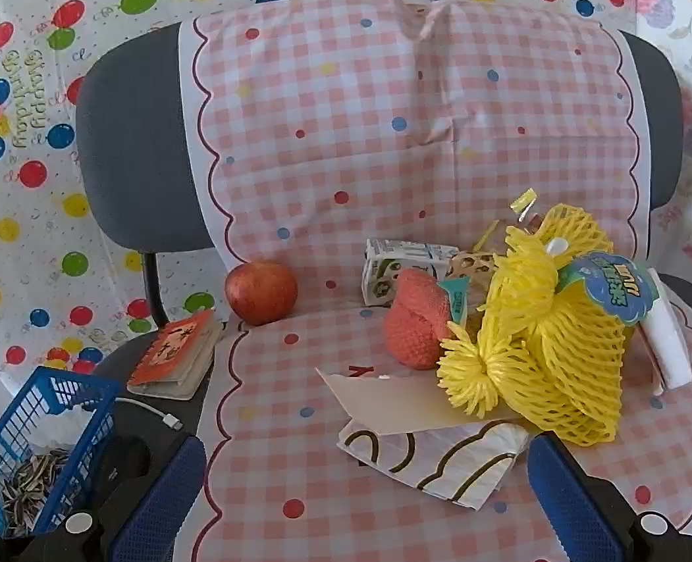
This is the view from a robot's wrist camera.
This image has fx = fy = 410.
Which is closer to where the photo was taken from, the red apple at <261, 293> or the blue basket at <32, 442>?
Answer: blue basket
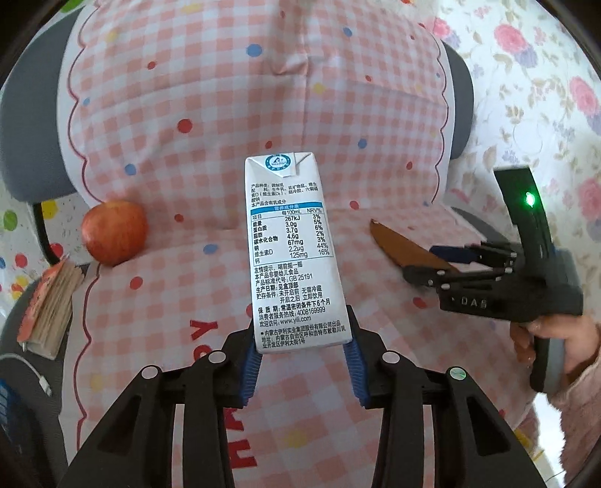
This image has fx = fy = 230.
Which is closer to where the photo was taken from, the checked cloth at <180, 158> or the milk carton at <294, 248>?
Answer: milk carton
